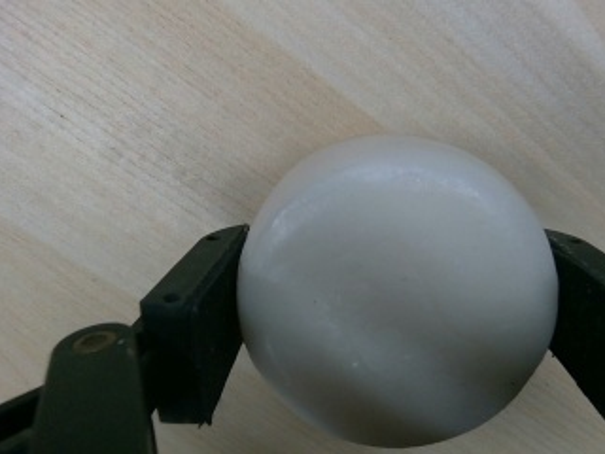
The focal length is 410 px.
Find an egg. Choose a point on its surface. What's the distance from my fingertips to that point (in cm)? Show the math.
Where the fingertips would meet: pixel (383, 250), depth ≈ 11.2 cm
Egg: pixel (397, 279), depth ≈ 7.4 cm
Ahead = object depth - fingertip depth = 7.4 - 11.2 = -3.8 cm
Right of the fingertips ≈ 0.0 cm
Down from the fingertips ≈ 0.3 cm
Distance = √(ahead² + right² + down²) = √((-3.8)² + 0.0² + 0.3²) = 3.8 cm
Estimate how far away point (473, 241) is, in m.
0.073
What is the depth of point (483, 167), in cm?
7.8
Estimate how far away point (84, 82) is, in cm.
10.5
